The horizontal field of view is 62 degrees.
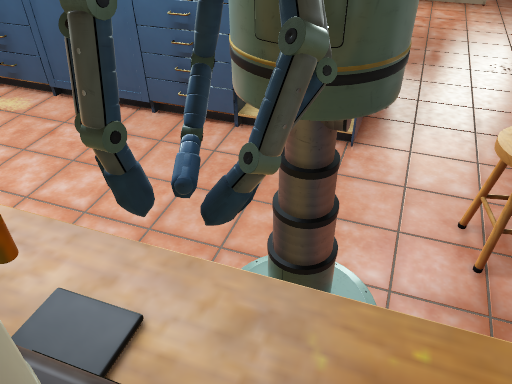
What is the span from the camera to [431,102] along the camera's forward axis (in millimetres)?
2698

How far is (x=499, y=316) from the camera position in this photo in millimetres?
1419

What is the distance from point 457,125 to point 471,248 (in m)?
1.04

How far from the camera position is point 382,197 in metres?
1.93

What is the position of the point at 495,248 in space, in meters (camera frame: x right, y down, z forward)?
(0.936, 0.221, 1.669)

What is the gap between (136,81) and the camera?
2.51 metres

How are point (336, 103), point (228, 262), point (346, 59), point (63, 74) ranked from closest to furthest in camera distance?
point (346, 59) → point (336, 103) → point (228, 262) → point (63, 74)

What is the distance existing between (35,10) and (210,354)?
2.71 m

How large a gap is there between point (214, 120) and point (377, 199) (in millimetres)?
1103

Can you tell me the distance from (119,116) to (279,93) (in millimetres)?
62

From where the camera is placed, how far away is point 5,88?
2941 mm

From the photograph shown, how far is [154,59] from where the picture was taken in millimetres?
2374

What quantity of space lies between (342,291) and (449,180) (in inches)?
45.15

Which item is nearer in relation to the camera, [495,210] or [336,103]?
[336,103]

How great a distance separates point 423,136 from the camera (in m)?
2.36

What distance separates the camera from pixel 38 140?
2.37 metres

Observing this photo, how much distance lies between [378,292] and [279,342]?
1.22 m

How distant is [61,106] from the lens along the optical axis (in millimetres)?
2709

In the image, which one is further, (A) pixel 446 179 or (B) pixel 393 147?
(B) pixel 393 147

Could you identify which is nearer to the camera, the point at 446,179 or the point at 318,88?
the point at 318,88

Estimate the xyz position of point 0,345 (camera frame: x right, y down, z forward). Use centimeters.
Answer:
(-9.1, 5.5, 15.2)

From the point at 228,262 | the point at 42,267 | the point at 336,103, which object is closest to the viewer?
the point at 42,267

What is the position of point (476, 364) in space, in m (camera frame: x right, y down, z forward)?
(0.187, 0.147, 0.363)
